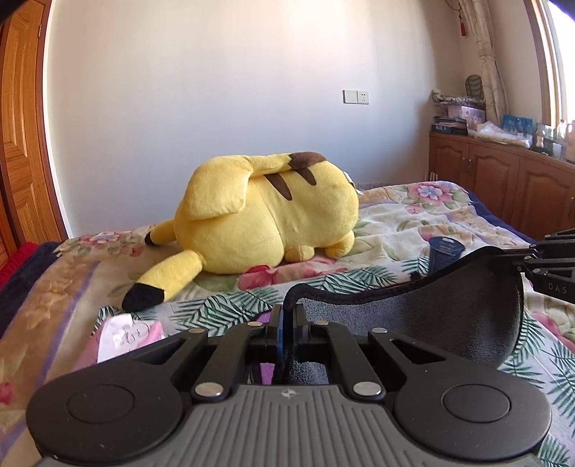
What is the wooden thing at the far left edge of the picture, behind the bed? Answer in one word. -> Door
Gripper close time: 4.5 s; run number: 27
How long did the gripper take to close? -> 4.5 s
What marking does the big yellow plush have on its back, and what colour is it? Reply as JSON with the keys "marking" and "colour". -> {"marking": "stripes", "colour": "brown"}
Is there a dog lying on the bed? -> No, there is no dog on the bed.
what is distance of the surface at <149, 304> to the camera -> ~36.9 cm
